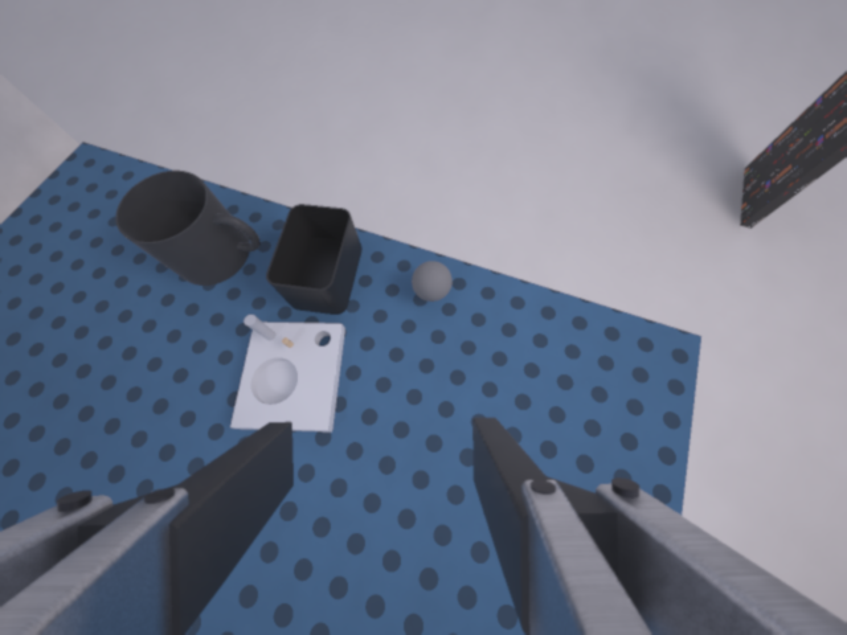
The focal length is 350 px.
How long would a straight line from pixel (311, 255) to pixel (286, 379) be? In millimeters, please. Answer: Around 147 mm
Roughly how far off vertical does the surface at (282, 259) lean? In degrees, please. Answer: Around 0 deg
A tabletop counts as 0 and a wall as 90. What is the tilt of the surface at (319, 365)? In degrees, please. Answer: Around 0 deg
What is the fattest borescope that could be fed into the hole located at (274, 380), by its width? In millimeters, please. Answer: Around 47 mm
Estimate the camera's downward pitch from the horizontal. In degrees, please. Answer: Around 68 deg
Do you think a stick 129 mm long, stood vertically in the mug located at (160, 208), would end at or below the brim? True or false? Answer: False
